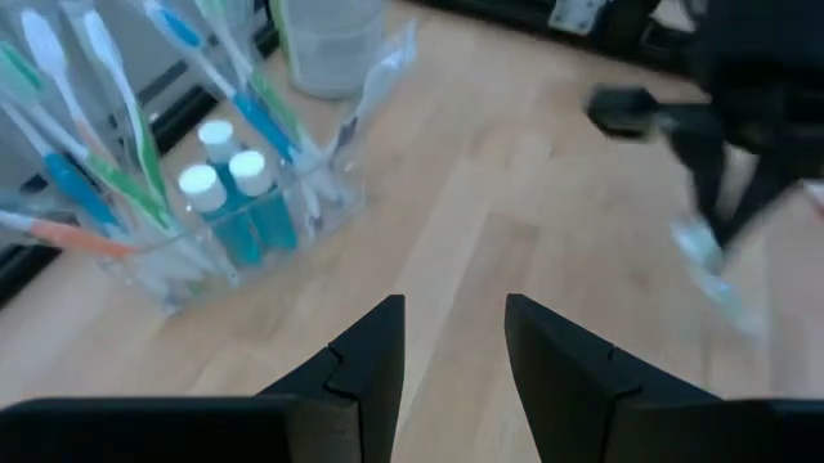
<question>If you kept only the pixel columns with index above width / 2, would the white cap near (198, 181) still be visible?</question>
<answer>No</answer>
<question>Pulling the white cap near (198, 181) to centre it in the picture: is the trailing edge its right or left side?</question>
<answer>Left</answer>
